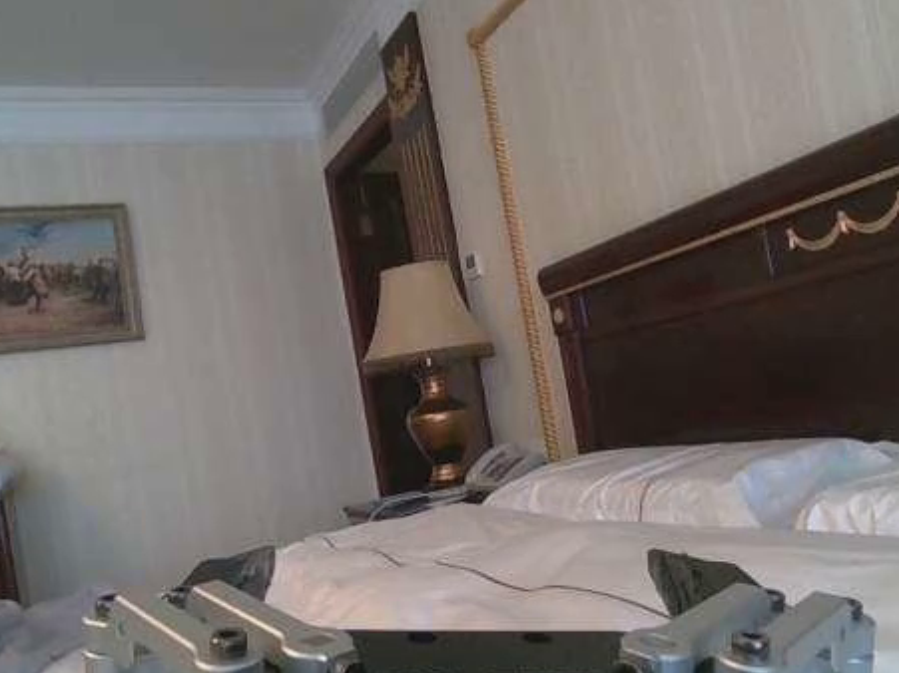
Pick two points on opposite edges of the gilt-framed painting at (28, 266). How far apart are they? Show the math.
True size ≈ 60.2 cm
Endpoints: (23, 208), (37, 349)
Size in the image = √((37 - 23)² + (349 - 208)²) = 142 px
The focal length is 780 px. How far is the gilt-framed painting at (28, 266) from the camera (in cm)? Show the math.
Depth = focal length · true size / size in the image = 780 · 60.2 / 142 = 330.7 cm
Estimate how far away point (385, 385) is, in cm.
367.1
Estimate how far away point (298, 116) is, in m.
3.821
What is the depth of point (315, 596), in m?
1.037
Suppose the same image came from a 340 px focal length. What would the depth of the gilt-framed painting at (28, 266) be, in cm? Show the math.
Depth = focal length · true size / size in the image = 340 · 60.2 / 142 = 144.1 cm
